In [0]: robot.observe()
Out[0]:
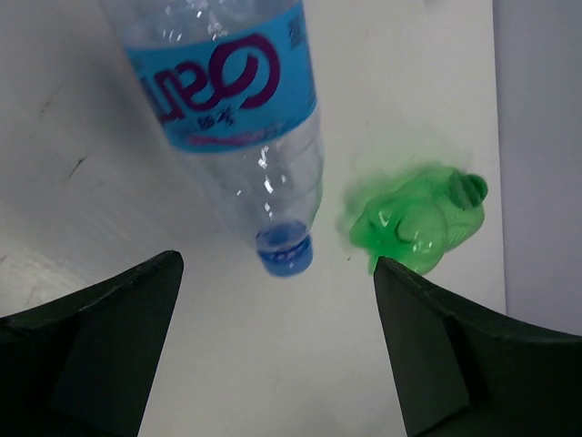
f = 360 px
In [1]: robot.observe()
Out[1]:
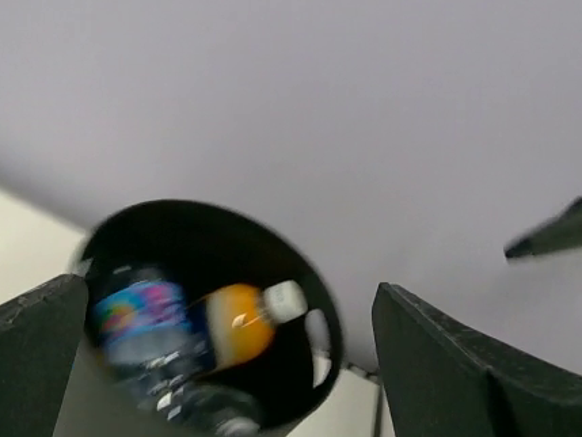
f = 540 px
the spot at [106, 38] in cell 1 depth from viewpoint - 55.9 centimetres
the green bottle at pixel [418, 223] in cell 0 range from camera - 22.3 centimetres
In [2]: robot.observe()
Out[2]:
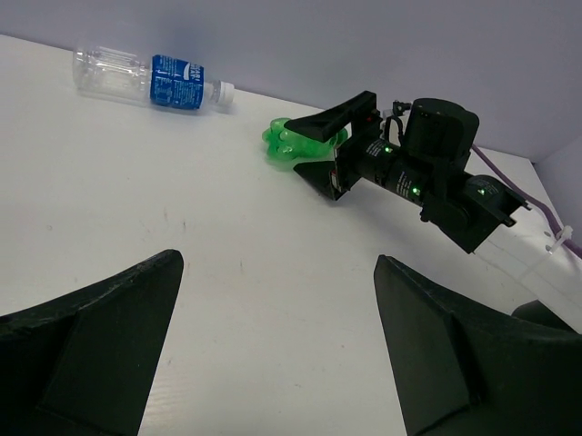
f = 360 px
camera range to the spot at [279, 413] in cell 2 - 38.3 centimetres
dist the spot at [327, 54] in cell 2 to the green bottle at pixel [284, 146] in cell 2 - 17.0 centimetres
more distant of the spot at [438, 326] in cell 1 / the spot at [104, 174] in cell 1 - the spot at [104, 174] in cell 1
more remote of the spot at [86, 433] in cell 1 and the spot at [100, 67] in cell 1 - the spot at [100, 67] in cell 1
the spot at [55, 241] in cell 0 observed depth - 16.2 centimetres
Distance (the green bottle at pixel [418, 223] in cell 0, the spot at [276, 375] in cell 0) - 19.4 centimetres
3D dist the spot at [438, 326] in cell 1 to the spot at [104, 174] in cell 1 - 61.5 centimetres
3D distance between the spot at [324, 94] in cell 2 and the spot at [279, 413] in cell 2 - 49.9 centimetres
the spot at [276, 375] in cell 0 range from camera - 32.3 centimetres
